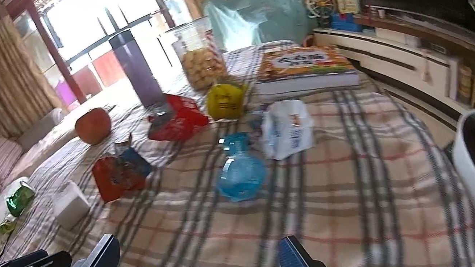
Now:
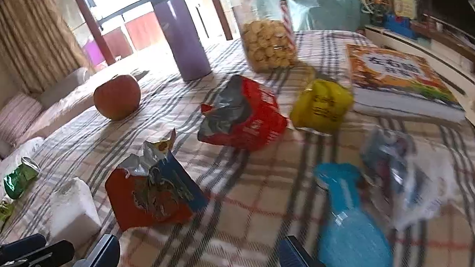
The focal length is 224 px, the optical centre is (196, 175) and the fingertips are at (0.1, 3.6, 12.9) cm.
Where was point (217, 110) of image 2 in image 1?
[157, 118]
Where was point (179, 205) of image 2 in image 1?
[138, 177]
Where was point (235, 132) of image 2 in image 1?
[166, 128]
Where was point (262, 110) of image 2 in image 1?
[183, 112]
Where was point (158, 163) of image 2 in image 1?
[123, 153]
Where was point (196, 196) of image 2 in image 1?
[147, 168]
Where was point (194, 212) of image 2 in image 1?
[146, 178]
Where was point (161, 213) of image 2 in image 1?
[127, 183]
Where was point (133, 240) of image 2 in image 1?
[112, 208]
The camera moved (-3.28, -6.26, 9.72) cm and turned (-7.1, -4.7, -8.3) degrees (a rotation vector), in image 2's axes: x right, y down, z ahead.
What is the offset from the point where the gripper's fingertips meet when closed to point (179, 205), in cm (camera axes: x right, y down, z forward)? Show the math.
Same point in image 1: (138, 177)
Lens distortion: small
Without the rotation = (138, 177) rotated by (7.1, 4.7, 8.3) degrees = (159, 142)
Parallax in y = 142 - 205 = -63 px
Pixels from centre = 142 - 175 = -33 px
Depth = (focal length · move down - pixels from centre · move ahead) / parallax = (224 · (-6.26) - (-33) · 9.72) / (-63) = (-1402.24 - (-320.76)) / (-63) = -1081.48 / (-63) = 17.2 cm
Right of the camera = (x - centre x) · depth / focal length = (179 - 196) · 17.2 / 224 = -1.3 cm
Down from the camera = (y - centre y) · depth / focal length = (205 - 175) · 17.2 / 224 = 2.3 cm
From the fingertips = (right, down, depth) - fingertips = (-1.3, 2.3, 17.2) - (0.1, 3.6, 12.9) = (-1.4, -1.3, 4.3) cm
Between the fingers? no
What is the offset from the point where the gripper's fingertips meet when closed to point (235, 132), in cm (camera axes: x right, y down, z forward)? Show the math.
Same point in image 1: (166, 128)
Lens distortion: small
Without the rotation = (166, 128) rotated by (7.1, 4.7, 8.3) degrees = (193, 96)
Parallax in x = 193 - 235 = -42 px
Pixels from centre = 193 - 196 = -3 px
Depth = (focal length · move right - pixels from centre · move ahead) / parallax = (224 · (-3.28) - (-3) · 9.72) / (-42) = (-734.72 - (-29.16)) / (-42) = -705.56 / (-42) = 16.8 cm
Right of the camera = (x - centre x) · depth / focal length = (235 - 196) · 16.8 / 224 = 2.9 cm
Down from the camera = (y - centre y) · depth / focal length = (132 - 175) · 16.8 / 224 = -3.2 cm
From the fingertips = (right, down, depth) - fingertips = (2.9, -3.2, 16.8) - (0.1, 3.6, 12.9) = (2.8, -6.8, 3.9) cm
Between the fingers? no
